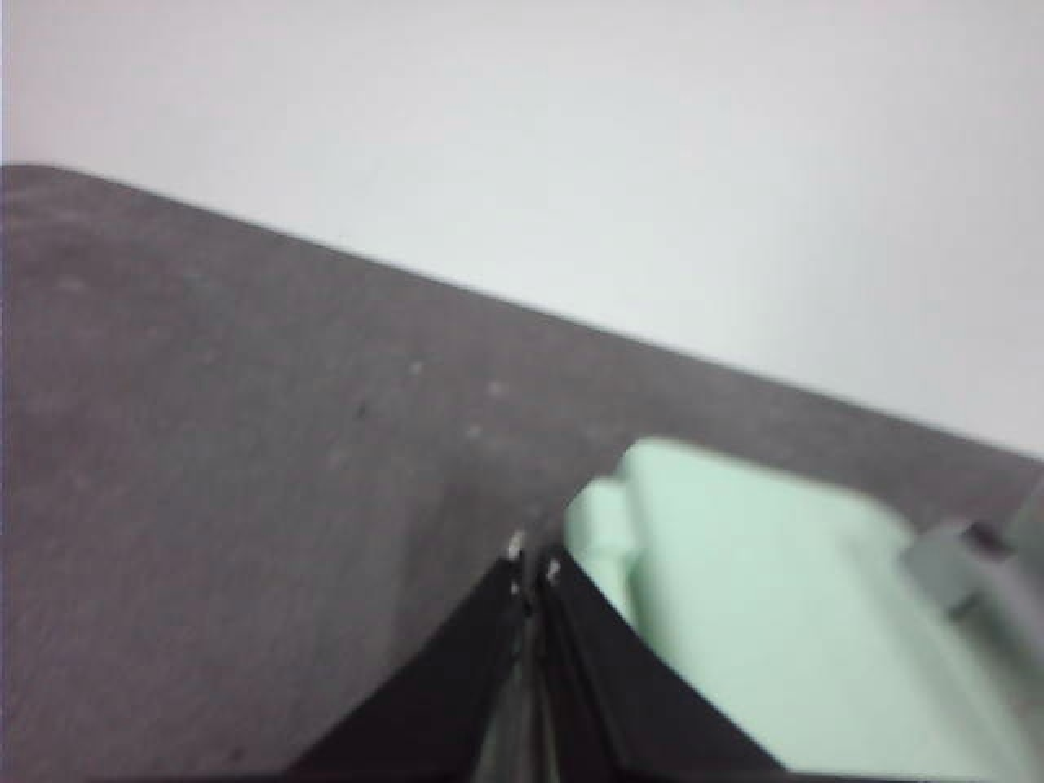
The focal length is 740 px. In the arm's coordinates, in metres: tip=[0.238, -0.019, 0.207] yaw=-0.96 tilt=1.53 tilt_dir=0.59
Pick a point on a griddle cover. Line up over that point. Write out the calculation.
Griddle cover: pixel (783, 620)
Going straight down, the gripper lands: below the image
Gap right in the image ≈ 0.131 m
Gap up in the image ≈ 0.133 m
Image right, in the arm's axes = (cos(yaw), sin(yaw)) = (cos(-0.96), sin(-0.96)) = (0.574, -0.819)
Image up, in the arm's axes = (-sin(yaw), cos(yaw)) = (0.819, 0.574)
Move = gap right * image right + gap up * image up = 0.131 * (0.574, -0.819) + 0.133 * (0.819, 0.574) = (0.184, -0.031) m
New position = tip + move = (0.238, -0.019) + (0.184, -0.031) = (0.422, -0.050) m
Length of the move = sqrt(0.184^2 + (-0.031)^2) = 0.187 m
Lined up before the move (within 0.02 m)? 0.187 >= 0.02, so no
